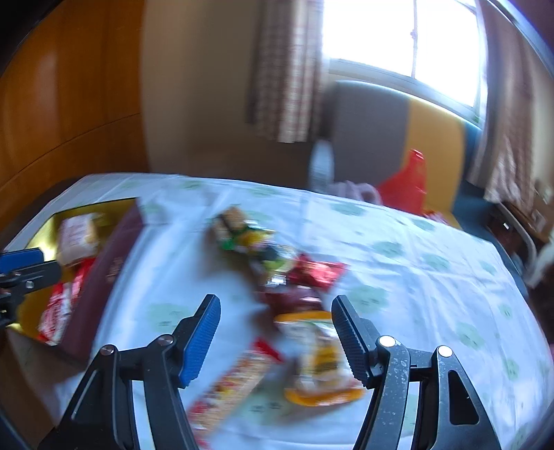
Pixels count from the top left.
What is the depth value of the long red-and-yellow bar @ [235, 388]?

Approximately 13.6 cm

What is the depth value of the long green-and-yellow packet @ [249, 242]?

Approximately 27.4 cm

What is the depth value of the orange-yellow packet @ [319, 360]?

Approximately 15.3 cm

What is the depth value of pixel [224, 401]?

Approximately 12.6 cm

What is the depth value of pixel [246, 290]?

Approximately 24.7 cm

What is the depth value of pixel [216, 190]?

Approximately 42.7 cm

